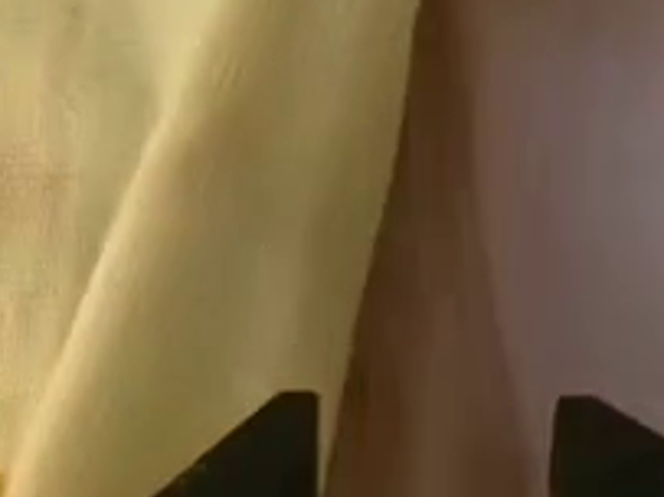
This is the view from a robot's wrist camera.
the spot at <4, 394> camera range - 0.18 m
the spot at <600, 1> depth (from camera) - 0.17 m
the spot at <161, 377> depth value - 0.15 m
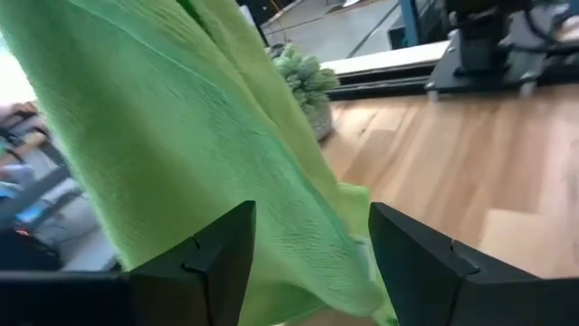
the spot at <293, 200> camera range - 0.13 m
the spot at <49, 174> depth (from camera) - 2.70 m
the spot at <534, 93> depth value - 0.34 m
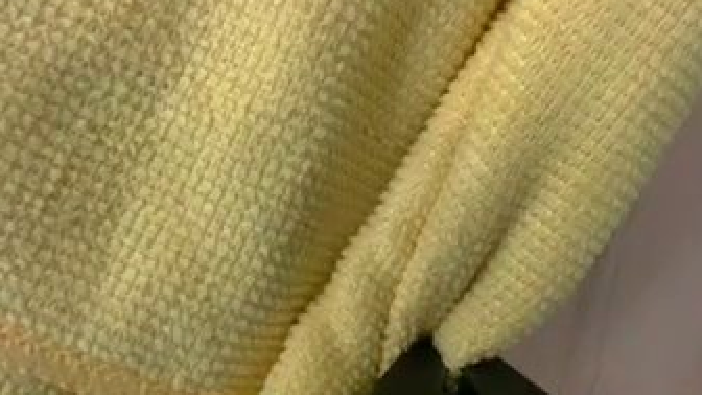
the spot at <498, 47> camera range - 0.10 m
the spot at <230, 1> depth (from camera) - 0.10 m
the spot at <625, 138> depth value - 0.10 m
